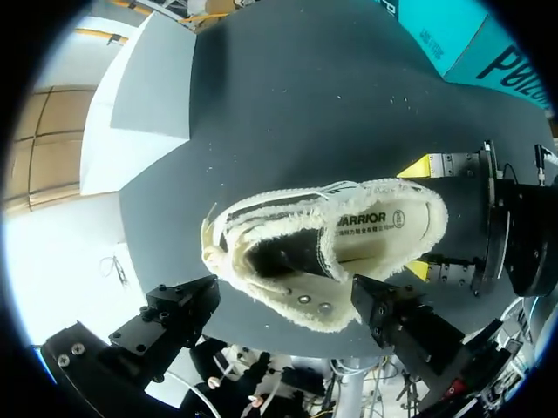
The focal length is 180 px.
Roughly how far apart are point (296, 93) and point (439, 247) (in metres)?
0.248

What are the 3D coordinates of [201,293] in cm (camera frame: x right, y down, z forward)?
(-4.5, 4.1, 8.4)

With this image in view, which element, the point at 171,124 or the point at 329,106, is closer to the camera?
the point at 329,106

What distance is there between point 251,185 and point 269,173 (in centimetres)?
2.8

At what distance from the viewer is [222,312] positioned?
279mm

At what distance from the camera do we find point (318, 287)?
0.138 metres

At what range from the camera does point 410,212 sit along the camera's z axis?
0.145 m

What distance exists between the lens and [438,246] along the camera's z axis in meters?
0.156

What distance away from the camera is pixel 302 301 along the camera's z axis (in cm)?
12.6

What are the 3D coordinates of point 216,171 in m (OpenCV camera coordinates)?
(-0.097, -0.060, 0.234)

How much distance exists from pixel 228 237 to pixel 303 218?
0.069m

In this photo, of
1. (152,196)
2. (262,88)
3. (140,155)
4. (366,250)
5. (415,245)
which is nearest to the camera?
(415,245)

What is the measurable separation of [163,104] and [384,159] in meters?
0.300

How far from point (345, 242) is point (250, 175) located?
135 mm

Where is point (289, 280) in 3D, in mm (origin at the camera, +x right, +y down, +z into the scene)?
(1, 55, 150)

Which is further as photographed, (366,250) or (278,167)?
(278,167)

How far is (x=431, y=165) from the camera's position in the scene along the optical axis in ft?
0.370

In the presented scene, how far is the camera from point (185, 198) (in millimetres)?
262

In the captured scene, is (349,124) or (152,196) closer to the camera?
(349,124)

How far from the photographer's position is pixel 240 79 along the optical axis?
0.663 ft

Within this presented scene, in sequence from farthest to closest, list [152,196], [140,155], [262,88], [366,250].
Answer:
[152,196] > [140,155] > [262,88] > [366,250]

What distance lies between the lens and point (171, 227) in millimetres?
287

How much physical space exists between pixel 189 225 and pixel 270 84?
24.2 centimetres
